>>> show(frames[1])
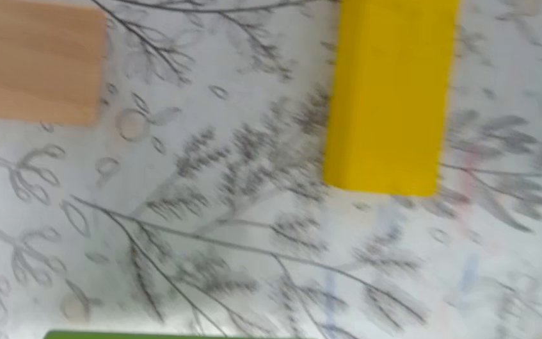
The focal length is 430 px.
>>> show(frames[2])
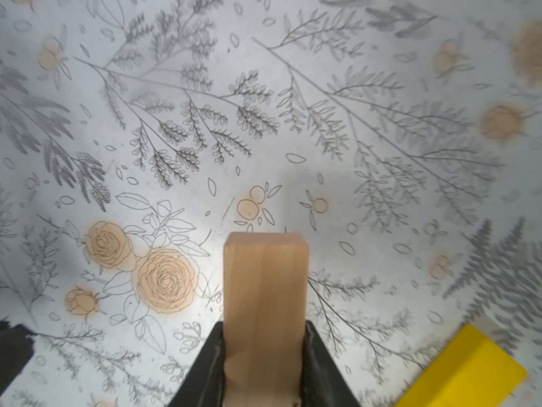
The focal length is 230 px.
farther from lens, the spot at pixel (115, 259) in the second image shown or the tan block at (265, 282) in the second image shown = spot at pixel (115, 259) in the second image shown
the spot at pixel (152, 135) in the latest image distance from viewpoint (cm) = 12.8
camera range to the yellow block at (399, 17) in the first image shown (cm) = 12.9
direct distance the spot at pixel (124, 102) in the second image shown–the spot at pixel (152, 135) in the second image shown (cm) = 2.3
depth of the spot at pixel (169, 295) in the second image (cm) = 13.7
